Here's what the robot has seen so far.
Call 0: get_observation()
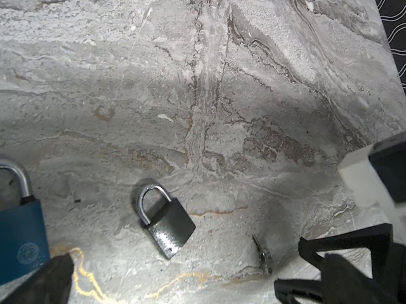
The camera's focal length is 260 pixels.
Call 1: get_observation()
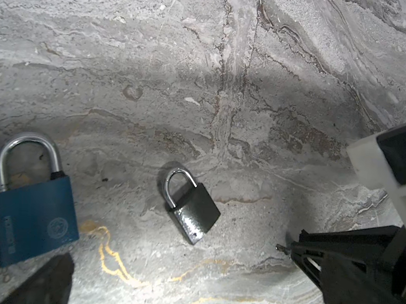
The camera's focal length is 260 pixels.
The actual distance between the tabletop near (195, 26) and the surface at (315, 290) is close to 26.3 cm.
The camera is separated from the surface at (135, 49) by 19.3 cm.
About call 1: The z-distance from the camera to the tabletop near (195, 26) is 22.6 cm.
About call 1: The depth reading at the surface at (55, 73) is 16.3 cm.
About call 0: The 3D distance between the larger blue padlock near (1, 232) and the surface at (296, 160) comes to 28.1 cm.
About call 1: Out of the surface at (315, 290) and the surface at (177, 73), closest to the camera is the surface at (177, 73).
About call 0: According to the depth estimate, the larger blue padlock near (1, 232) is 14.2 cm from the camera.
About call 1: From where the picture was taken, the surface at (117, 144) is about 18.0 cm away.
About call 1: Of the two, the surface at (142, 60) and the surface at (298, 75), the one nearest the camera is the surface at (142, 60).
